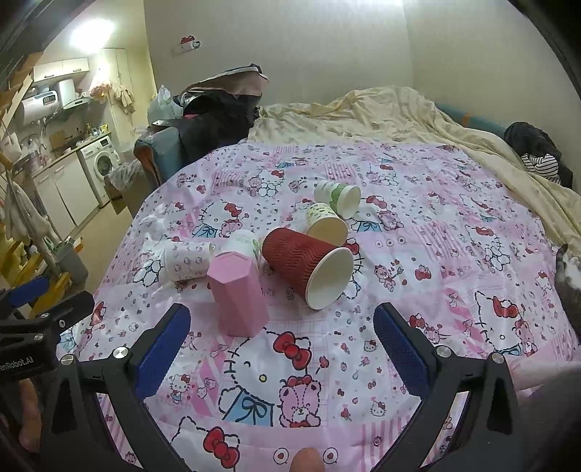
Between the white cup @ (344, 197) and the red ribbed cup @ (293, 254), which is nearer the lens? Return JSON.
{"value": "red ribbed cup"}
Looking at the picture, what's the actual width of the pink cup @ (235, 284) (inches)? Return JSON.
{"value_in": 2.1}
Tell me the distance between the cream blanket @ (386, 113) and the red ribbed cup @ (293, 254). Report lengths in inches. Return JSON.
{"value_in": 54.0}
